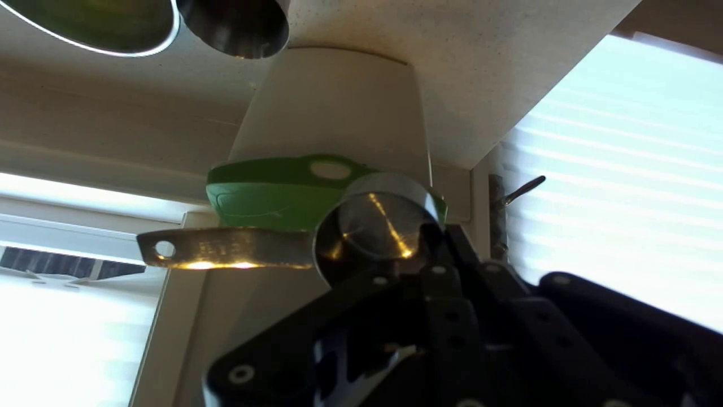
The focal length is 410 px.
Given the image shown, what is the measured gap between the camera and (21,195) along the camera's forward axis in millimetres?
693

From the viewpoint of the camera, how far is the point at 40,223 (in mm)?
719

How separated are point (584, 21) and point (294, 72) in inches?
13.30

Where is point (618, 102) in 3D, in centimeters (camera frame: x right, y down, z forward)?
(55.1, -22.4, 89.8)

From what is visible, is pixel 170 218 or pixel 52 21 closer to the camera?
pixel 52 21

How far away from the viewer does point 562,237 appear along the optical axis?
0.803m

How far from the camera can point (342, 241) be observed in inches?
6.90

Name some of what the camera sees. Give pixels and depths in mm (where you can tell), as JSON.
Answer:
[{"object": "flat handle", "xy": [232, 249]}, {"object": "metal measuring spoon", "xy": [373, 226], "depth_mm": 172}]

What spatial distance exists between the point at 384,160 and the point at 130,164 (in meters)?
0.469

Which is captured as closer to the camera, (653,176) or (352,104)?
(352,104)

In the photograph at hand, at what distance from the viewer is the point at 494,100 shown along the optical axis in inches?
23.80

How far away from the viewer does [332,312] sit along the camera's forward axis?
0.340 feet

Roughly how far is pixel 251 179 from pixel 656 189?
0.842m

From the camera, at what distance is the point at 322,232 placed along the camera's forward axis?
17.2 cm

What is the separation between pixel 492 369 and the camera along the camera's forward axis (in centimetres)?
8.0

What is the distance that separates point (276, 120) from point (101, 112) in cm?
40.6

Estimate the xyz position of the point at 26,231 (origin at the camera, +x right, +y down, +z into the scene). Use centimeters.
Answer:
(-58.1, 4.5, 71.5)

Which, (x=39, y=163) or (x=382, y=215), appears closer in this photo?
(x=382, y=215)
